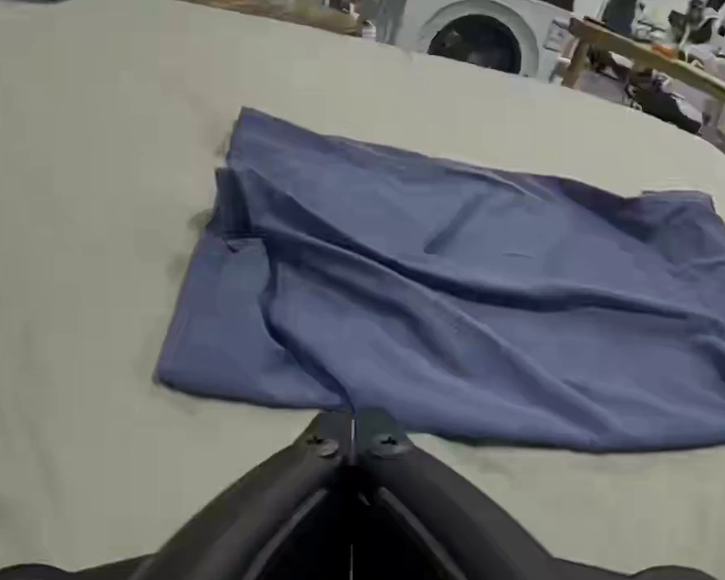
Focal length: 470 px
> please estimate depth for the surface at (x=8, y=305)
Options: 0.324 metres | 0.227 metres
0.227 metres
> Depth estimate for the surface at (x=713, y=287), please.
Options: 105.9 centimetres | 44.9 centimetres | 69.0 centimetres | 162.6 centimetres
44.9 centimetres
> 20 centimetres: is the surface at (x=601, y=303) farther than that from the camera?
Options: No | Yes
Yes
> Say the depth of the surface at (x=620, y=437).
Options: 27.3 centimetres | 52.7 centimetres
27.3 centimetres
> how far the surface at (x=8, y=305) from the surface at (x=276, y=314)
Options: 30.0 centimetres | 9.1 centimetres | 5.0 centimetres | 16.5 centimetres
16.5 centimetres
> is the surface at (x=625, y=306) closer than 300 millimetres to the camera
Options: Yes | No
No
